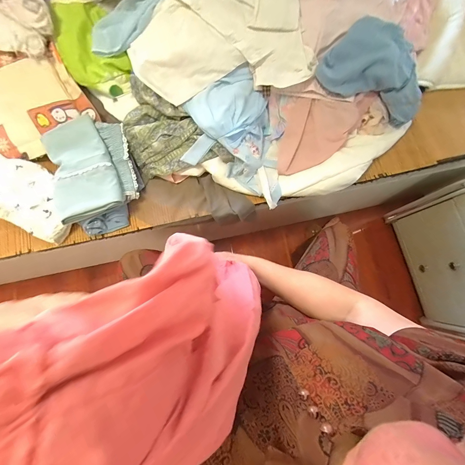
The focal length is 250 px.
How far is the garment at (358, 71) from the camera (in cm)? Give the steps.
Edge pixels: (320, 59), (418, 111)
Physical size ~ 29.1 cm
Size in pixels = sqrt((418 - 320)**2 + (111 - 59)**2) = 111 px
Depth = focal length * physical size / size in pixels = 250 * 29.1 / 111 = 65.5 cm
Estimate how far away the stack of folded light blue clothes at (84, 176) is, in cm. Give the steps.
Edge pixels: (77, 117), (104, 212)
Physical size ~ 25.8 cm
Size in pixels = sqrt((104 - 77)**2 + (212 - 117)**2) = 99 px
Depth = focal length * physical size / size in pixels = 250 * 25.8 / 99 = 65.2 cm
